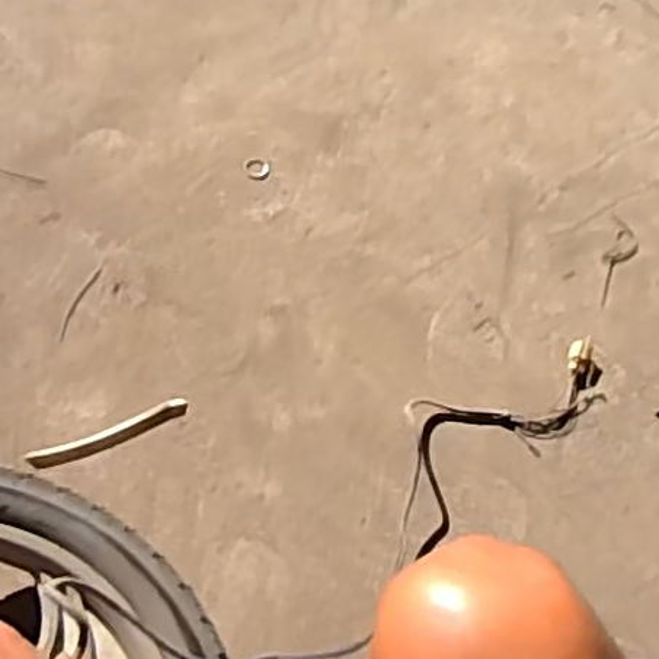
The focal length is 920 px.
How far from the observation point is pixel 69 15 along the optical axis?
1.100 meters

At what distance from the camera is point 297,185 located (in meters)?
1.013

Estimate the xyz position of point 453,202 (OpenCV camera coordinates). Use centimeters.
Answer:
(13.9, -14.3, 103.1)

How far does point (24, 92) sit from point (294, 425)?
50.6 centimetres

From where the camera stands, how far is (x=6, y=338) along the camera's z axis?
886 mm

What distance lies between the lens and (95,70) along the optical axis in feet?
3.480

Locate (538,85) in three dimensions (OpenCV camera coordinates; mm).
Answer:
(259, -302, 1127)

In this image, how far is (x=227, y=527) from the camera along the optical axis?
81.4 cm

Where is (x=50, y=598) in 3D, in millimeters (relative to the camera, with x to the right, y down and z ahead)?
(-209, 201, 690)

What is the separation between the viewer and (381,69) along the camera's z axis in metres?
1.120

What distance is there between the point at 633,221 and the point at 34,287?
659mm

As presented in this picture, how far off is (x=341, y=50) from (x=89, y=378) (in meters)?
0.526

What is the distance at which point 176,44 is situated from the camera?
1094mm

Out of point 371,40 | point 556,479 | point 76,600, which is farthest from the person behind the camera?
point 371,40

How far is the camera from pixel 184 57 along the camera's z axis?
1.087 meters

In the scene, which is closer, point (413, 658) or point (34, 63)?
point (413, 658)

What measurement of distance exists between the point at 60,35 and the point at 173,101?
168 mm

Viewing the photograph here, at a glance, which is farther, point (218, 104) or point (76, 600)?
point (218, 104)

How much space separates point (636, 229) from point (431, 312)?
273 mm

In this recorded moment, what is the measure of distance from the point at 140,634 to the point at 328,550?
7.49 inches

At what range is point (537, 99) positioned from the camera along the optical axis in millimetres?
1115

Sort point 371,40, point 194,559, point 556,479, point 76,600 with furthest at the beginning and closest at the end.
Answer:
point 371,40
point 556,479
point 194,559
point 76,600
